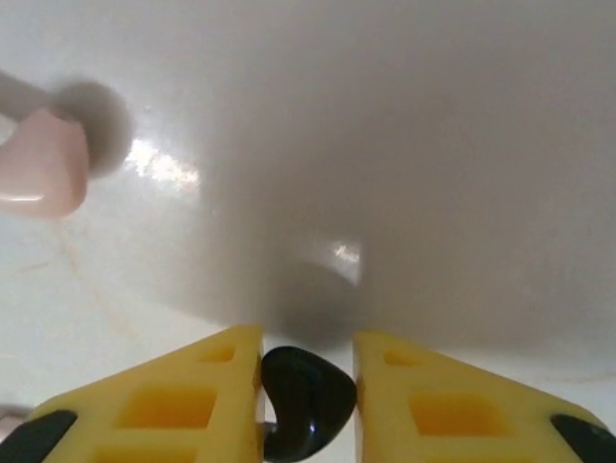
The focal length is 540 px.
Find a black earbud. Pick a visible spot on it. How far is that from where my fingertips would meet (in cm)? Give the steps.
Where the fingertips would meet: at (311, 355), depth ≈ 9.4 cm
Black earbud: at (311, 394), depth ≈ 8.4 cm
Ahead = object depth - fingertip depth = 8.4 - 9.4 = -1.0 cm
Right of the fingertips ≈ 0.0 cm
Down from the fingertips ≈ 0.2 cm
Total distance = √(ahead² + right² + down²) = √((-1.0)² + 0.0² + 0.2²) = 1.0 cm
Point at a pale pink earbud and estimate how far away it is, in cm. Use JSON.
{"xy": [35, 174], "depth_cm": 7.7}
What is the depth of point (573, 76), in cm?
7.4
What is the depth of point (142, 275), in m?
0.097
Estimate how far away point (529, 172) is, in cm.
8.1
